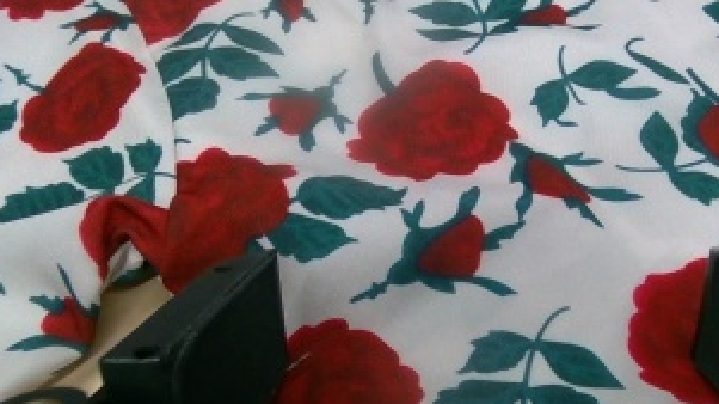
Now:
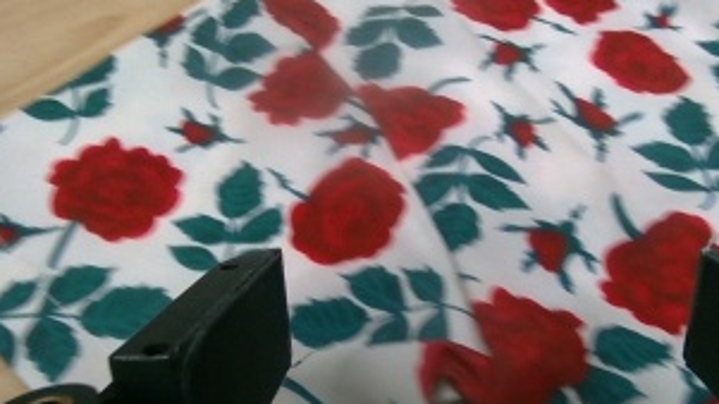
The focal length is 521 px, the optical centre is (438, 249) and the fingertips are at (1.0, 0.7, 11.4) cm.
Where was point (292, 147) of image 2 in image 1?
[35, 41]
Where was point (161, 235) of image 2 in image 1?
out of view
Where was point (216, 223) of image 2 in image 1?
out of view
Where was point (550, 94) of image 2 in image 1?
out of view
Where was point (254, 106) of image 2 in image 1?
[0, 5]
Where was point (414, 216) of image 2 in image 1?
[147, 93]
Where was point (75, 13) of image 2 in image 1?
out of view
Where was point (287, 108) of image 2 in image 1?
[34, 3]
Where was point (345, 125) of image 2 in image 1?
[90, 13]
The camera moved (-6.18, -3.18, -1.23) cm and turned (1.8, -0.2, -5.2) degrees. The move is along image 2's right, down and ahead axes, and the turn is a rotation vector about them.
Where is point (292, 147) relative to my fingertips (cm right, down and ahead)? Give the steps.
Same point in image 1: (35, 41)
Lens distortion: small
Corrected for the turn = (35, 41) rotated by (-1.8, 0.2, 5.2) degrees = (63, 25)
Shift in x = 63 - 292 = -229 px
Pixels from centre = 63 - 438 = -375 px
Depth = (focal length * move right - pixels from centre * move ahead) / shift = (521 * (-6.18) - (-375) * (-1.23)) / (-229) = (-3219.78 - 461.25) / (-229) = -3681.03 / (-229) = 16.1 cm
Right of the camera = (x - centre x) * depth / focal length = (292 - 438) * 16.1 / 521 = -4.5 cm
Down from the camera = (y - centre y) * depth / focal length = (147 - 249) * 16.1 / 521 = -3.2 cm
From the fingertips = (right, down, depth) - fingertips = (-4.5, -3.2, 16.1) - (1.0, 0.7, 11.4) = (-5.5, -3.9, 4.7) cm
Is that point where the fingertips would close? no
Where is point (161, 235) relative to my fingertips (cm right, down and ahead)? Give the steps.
Same point in image 1: out of view, so can't triangulate
Depth by eye: about 14.4 cm
Right of the camera = (x - centre x) * depth / focal length = (161 - 438) * 14.4 / 521 = -7.7 cm
Down from the camera = (y - centre y) * depth / focal length = (235 - 249) * 14.4 / 521 = -0.4 cm
From the fingertips = (right, down, depth) - fingertips = (-7.7, -0.4, 14.4) - (1.0, 0.7, 11.4) = (-8.7, -1.1, 3.0) cm
Is that point where the fingertips would close? no
